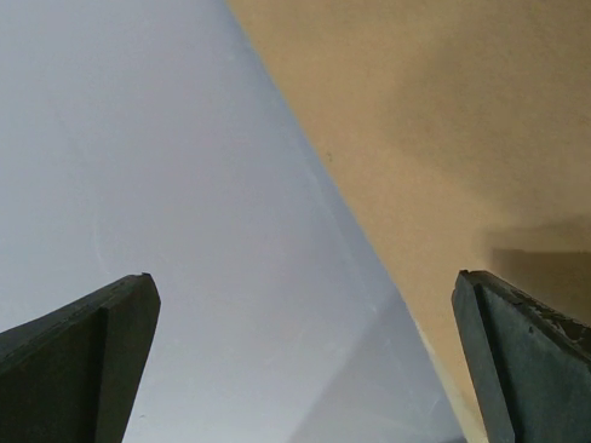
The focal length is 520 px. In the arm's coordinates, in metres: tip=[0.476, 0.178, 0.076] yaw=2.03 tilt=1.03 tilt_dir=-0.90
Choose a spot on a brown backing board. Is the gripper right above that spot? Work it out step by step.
Brown backing board: pixel (551, 58)
Where the gripper would land: (414, 219)
Error right in the image: about 0.014 m
Error up in the image: about 0.074 m
Image right, in the arm's axes = (cos(yaw), sin(yaw)) = (cos(2.03), sin(2.03)) = (-0.443, 0.896)
Image up, in the arm's axes = (-sin(yaw), cos(yaw)) = (-0.896, -0.443)
Move = error right * image right + error up * image up = 0.014 * (-0.443, 0.896) + 0.074 * (-0.896, -0.443) = (-0.073, -0.020) m
New position = tip + move = (0.476, 0.178) + (-0.073, -0.020) = (0.403, 0.158) m
Distance to move = sqrt((-0.073)^2 + (-0.020)^2) = 0.076 m
Lined up (within 0.02 m)? 0.076 >= 0.02, so no
